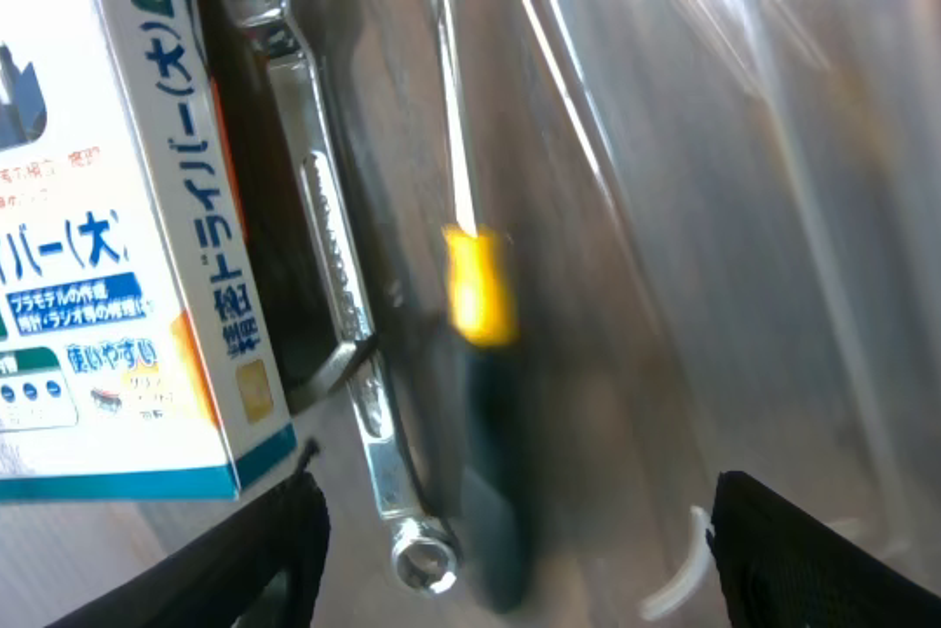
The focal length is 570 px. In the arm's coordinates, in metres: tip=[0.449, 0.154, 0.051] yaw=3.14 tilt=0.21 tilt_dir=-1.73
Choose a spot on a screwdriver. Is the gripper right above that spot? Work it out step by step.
Screwdriver: pixel (480, 297)
Going straight down, the gripper lands at: (509, 388)
Gap right in the picture ≈ -0.008 m
Gap up in the picture ≈ 0.027 m
Picture right, in the arm's axes = (cos(yaw), sin(yaw)) = (cos(3.14), sin(3.14)) = (-1.000, 0.002)
Picture up, in the arm's axes = (-sin(yaw), cos(yaw)) = (-0.002, -1.000)
Move = gap right × picture right + gap up × picture up = -0.008 × (-1.000, 0.002) + 0.027 × (-0.002, -1.000) = (0.008, -0.027) m
New position = tip + move = (0.449, 0.154) + (0.008, -0.027) = (0.457, 0.127) m
Distance to move = √(0.008² + (-0.027)²) = 0.028 m
Lined up (within 0.02 m)? 0.028 ≥ 0.02, so no
